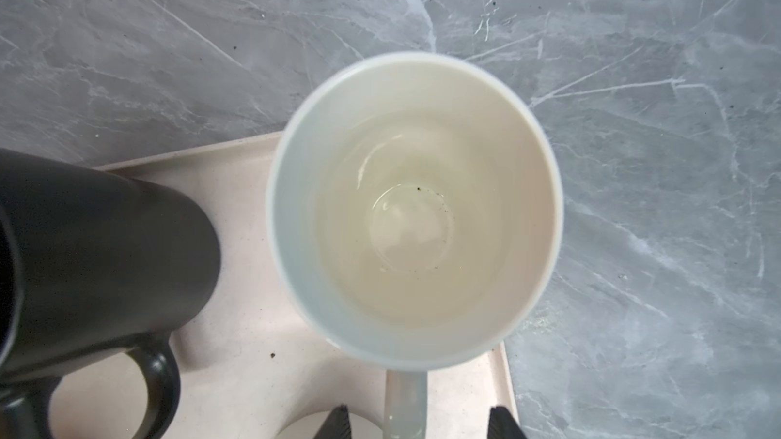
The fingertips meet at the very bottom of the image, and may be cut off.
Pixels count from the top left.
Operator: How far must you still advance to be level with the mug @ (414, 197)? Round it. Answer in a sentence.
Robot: Depth-wise, along the approach, the mug @ (414, 197) lies in front of the fingers by 12cm.
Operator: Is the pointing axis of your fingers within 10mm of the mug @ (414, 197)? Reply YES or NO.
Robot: NO
